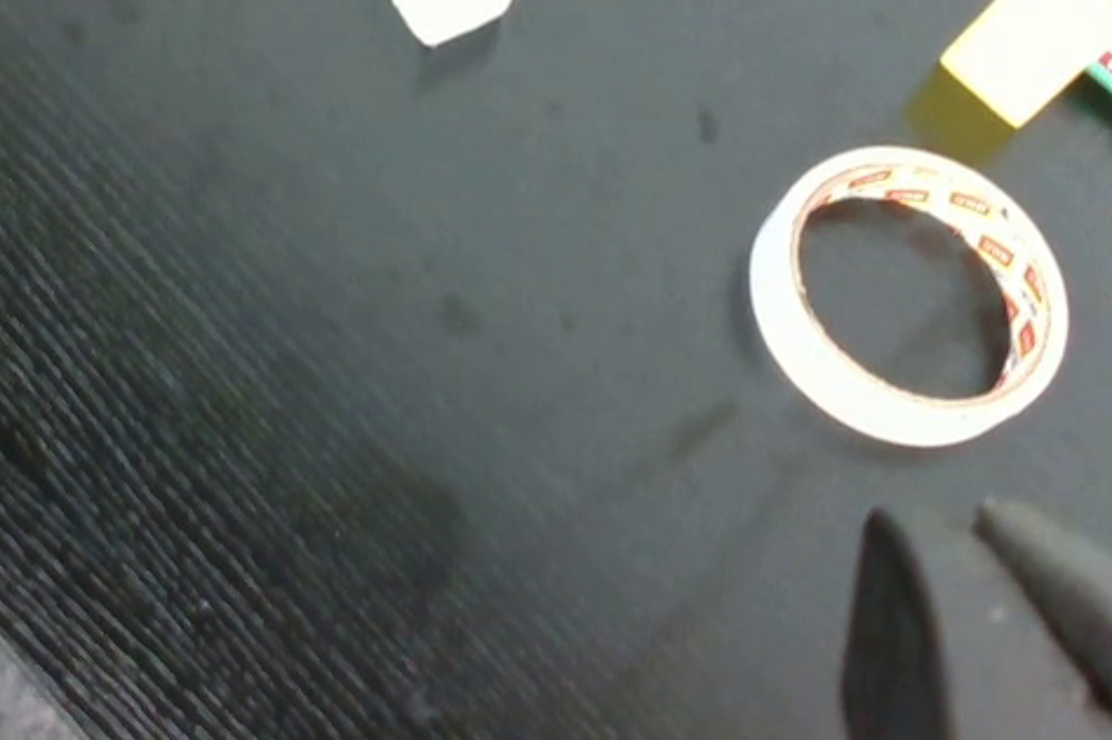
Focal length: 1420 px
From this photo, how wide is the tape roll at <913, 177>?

9.1 centimetres

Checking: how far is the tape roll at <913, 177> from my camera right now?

45.4 centimetres

